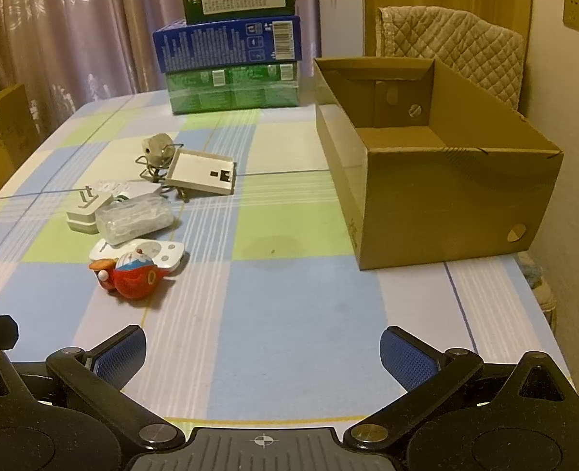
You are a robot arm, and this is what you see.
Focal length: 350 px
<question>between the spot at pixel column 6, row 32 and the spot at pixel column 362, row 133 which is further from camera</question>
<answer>spot at pixel column 6, row 32</answer>
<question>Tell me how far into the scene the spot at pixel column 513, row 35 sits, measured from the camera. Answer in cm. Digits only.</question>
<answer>69.8</answer>
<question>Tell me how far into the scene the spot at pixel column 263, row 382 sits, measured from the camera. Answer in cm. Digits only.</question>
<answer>26.3</answer>
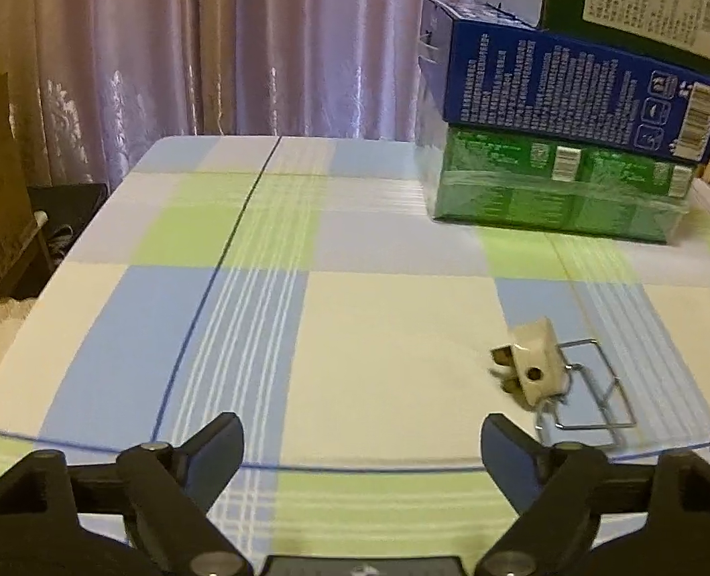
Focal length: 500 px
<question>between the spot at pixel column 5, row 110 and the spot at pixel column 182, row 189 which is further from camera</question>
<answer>spot at pixel column 5, row 110</answer>
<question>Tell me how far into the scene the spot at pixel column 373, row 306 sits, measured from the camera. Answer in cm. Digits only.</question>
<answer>35.4</answer>
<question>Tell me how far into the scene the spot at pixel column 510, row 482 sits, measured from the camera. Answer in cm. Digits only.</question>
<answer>11.7</answer>
